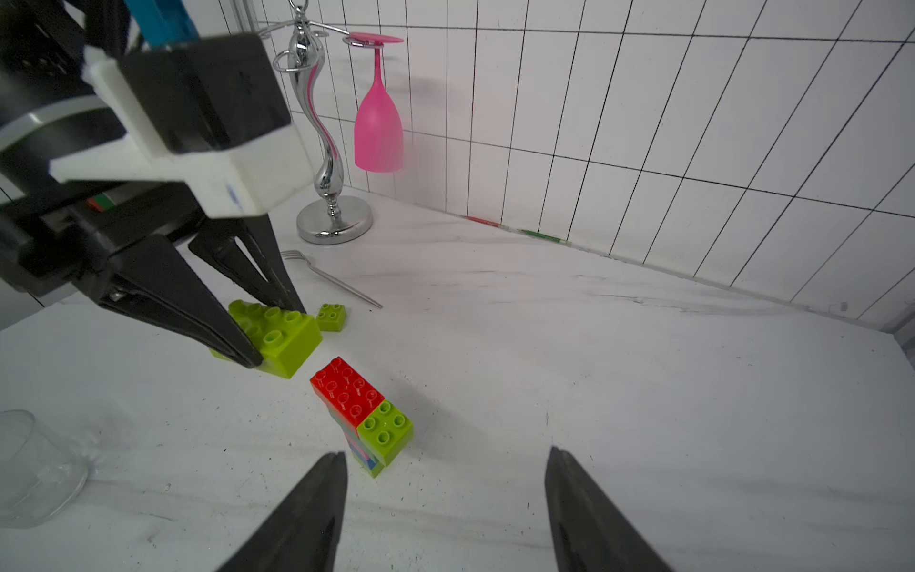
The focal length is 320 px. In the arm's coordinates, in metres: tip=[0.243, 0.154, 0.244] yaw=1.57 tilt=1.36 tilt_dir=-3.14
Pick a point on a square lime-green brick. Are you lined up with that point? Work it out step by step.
Square lime-green brick: at (386, 430)
Going straight down, the gripper lands: below the image
Offset right in the image ≈ -0.049 m
Offset up in the image ≈ 0.085 m
Image right, in the arm's axes = (cos(yaw), sin(yaw)) = (cos(1.57), sin(1.57)) = (0.001, 1.000)
Image up, in the arm's axes = (-sin(yaw), cos(yaw)) = (-1.000, 0.001)
Move = offset right · image right + offset up · image up = -0.049 · (0.001, 1.000) + 0.085 · (-1.000, 0.001) = (-0.085, -0.049) m
Target = tip + move = (0.243, 0.154) + (-0.085, -0.049) = (0.158, 0.105) m
Length of the move = √((-0.085)² + (-0.049)²) = 0.098 m
Lined up (within 0.02 m)? 0.098 ≥ 0.02, so no
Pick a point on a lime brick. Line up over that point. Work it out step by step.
Lime brick: at (331, 314)
Going straight down, the gripper lands: below the image
Offset right in the image ≈ -0.161 m
Offset up in the image ≈ 0.275 m
Image right, in the arm's axes = (cos(yaw), sin(yaw)) = (cos(1.57), sin(1.57)) = (0.001, 1.000)
Image up, in the arm's axes = (-sin(yaw), cos(yaw)) = (-1.000, 0.001)
Move = offset right · image right + offset up · image up = -0.161 · (0.001, 1.000) + 0.275 · (-1.000, 0.001) = (-0.275, -0.161) m
Target = tip + move = (0.243, 0.154) + (-0.275, -0.161) = (-0.032, -0.007) m
Length of the move = √((-0.275)² + (-0.161)²) = 0.319 m
Lined up already (within 0.02 m)? 0.319 ≥ 0.02, so no
